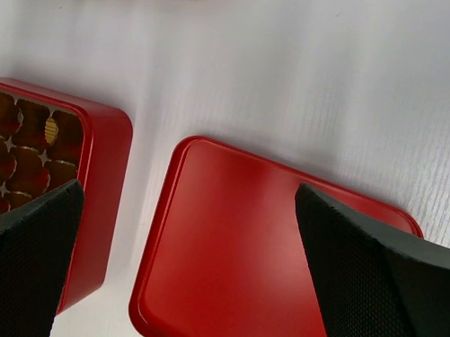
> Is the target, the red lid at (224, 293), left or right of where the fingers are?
Right
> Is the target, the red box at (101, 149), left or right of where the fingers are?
Left
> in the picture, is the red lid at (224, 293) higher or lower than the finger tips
Lower
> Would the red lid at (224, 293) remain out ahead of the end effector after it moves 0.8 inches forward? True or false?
False
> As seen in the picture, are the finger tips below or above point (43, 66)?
Below
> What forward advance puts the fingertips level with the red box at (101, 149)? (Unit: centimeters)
About 9.4 centimeters
